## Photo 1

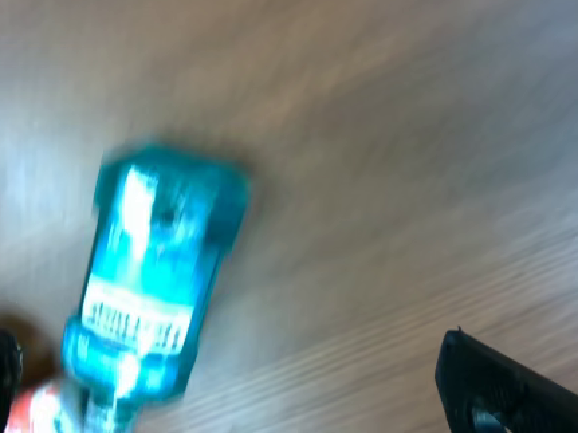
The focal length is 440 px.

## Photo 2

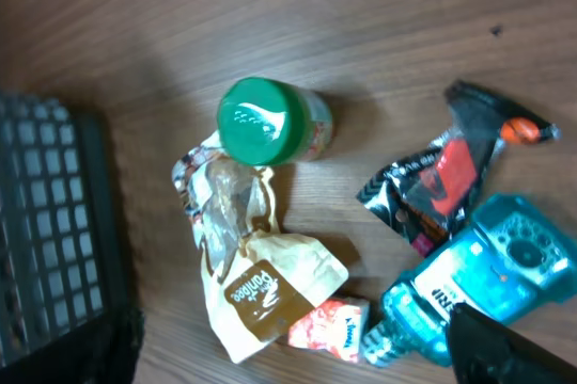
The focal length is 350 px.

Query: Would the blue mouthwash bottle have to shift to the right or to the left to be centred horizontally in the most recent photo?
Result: left
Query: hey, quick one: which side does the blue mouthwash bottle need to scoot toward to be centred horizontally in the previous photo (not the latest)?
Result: right
